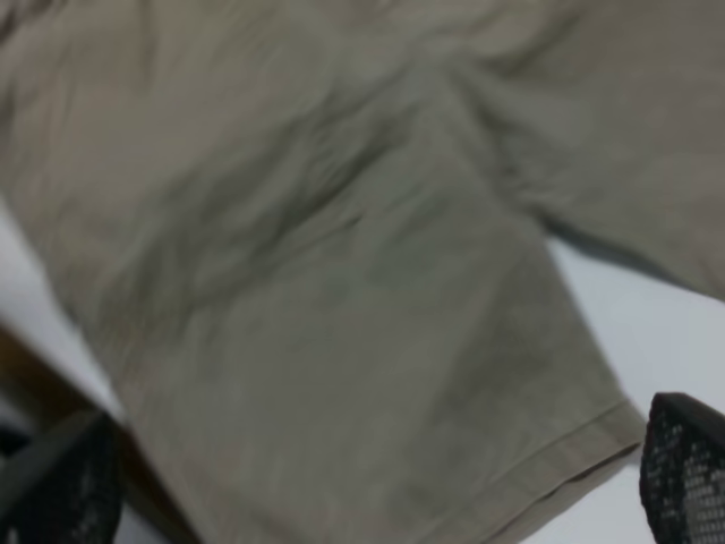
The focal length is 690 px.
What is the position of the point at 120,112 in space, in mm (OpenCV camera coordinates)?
(-149, -98, 424)

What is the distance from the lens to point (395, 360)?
39.2 centimetres

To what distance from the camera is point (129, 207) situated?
40.6 centimetres

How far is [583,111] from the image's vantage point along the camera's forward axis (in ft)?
1.488

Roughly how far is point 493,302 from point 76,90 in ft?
0.932

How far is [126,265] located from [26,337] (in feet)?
0.210

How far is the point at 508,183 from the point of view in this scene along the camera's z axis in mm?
433

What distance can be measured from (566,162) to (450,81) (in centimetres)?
9.2

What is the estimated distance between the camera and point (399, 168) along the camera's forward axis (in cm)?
42.9

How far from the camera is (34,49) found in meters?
0.433

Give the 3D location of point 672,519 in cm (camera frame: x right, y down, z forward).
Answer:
(4.7, 3.8, 10.7)

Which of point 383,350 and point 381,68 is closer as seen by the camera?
point 383,350

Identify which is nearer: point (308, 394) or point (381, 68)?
point (308, 394)

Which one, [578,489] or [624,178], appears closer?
[578,489]

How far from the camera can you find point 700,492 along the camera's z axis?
0.324 ft

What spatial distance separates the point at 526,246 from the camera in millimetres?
421

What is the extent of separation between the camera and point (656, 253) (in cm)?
42.7

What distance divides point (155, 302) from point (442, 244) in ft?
0.558

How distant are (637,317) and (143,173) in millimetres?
306

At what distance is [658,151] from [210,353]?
30.8cm

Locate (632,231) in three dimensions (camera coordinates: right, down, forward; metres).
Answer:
(0.165, -0.025, 0.430)
